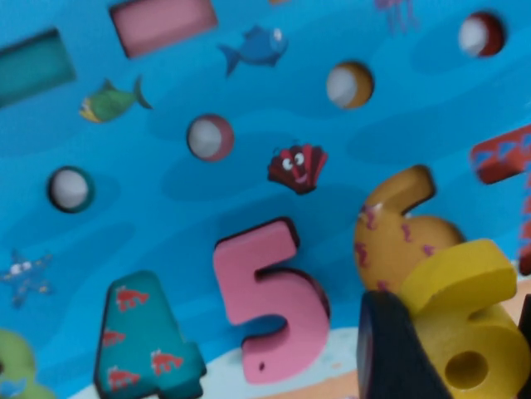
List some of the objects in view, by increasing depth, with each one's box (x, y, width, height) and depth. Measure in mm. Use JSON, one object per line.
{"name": "pink number five", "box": [213, 220, 116, 164], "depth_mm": 129}
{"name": "blue puzzle board", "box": [0, 0, 531, 399], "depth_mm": 134}
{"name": "red number seven", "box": [471, 125, 60, 150], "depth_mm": 137}
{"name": "green puzzle piece", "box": [0, 328, 56, 71], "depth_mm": 139}

